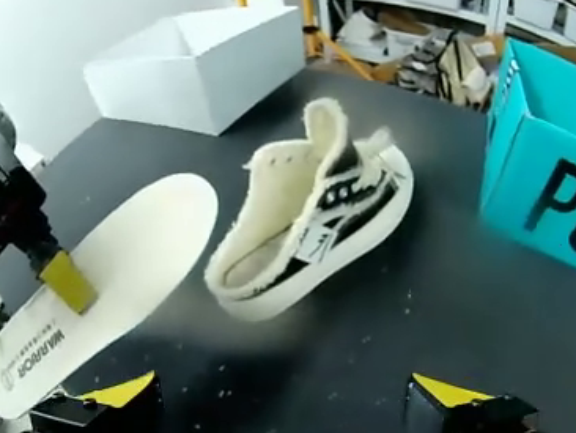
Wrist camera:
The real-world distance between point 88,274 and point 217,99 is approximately 36.4 centimetres.
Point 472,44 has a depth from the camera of 149.0 centimetres.
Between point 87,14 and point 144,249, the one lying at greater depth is point 87,14.
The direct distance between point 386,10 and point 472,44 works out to 85.5 centimetres.
